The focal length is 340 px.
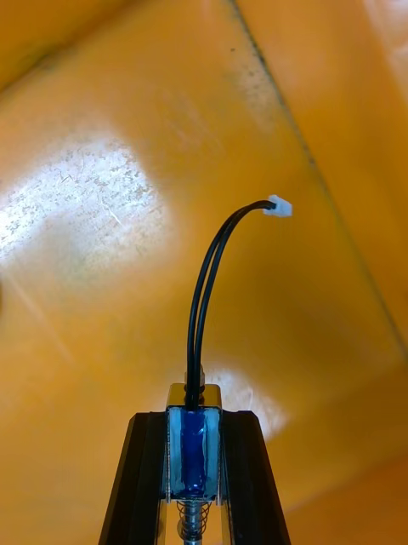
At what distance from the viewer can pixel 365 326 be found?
0.571 feet

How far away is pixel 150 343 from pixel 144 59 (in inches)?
5.21

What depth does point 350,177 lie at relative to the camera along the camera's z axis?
154 mm

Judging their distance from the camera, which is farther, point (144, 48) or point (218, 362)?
point (218, 362)

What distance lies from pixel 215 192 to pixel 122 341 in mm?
88

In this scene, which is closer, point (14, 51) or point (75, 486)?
point (14, 51)

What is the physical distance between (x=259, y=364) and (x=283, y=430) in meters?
0.044

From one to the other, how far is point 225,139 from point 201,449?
0.405 feet

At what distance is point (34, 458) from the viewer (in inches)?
7.28

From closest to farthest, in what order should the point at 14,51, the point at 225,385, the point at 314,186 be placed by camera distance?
the point at 14,51, the point at 314,186, the point at 225,385

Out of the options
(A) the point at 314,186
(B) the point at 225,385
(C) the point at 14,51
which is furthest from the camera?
(B) the point at 225,385

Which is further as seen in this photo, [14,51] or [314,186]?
[314,186]

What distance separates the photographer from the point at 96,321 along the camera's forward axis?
0.169 m

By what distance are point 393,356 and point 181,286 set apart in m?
0.121

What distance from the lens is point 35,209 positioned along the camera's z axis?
155 millimetres

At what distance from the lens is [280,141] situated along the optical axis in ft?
0.498

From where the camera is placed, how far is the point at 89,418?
0.593ft

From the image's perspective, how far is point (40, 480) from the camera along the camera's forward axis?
18.8 cm

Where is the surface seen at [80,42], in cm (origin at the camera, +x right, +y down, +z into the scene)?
(-4.9, -9.4, 13.9)

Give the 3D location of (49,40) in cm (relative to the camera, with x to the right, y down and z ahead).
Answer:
(-5.9, -9.0, 13.3)

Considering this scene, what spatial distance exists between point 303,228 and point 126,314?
0.097 meters

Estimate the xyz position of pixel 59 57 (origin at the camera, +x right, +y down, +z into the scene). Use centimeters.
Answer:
(-5.8, -8.8, 14.1)

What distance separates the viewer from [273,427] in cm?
18.6
